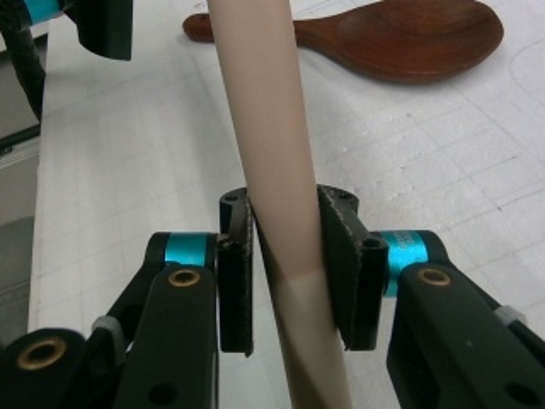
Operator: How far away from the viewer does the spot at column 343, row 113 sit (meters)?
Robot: 0.214 meters
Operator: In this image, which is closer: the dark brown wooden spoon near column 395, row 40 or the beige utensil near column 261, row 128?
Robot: The beige utensil
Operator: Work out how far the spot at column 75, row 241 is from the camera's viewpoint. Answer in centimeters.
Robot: 19.5 centimeters
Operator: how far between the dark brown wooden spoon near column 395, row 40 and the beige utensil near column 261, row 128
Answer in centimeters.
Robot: 18.4 centimeters
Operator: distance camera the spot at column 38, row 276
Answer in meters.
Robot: 0.186 meters
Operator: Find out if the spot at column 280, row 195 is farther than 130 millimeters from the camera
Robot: No
